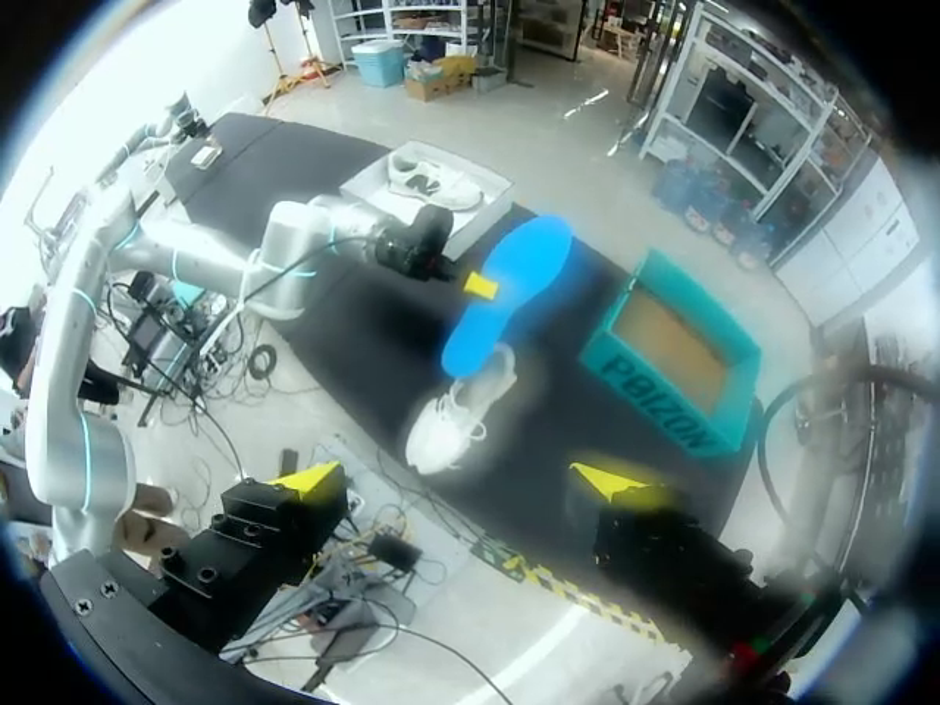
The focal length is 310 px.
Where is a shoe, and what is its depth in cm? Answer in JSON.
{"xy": [448, 425], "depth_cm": 51.8}
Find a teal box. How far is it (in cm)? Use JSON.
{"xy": [716, 432], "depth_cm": 43.9}
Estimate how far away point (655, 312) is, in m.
0.676
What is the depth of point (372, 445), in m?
1.300
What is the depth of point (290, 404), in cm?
139.0
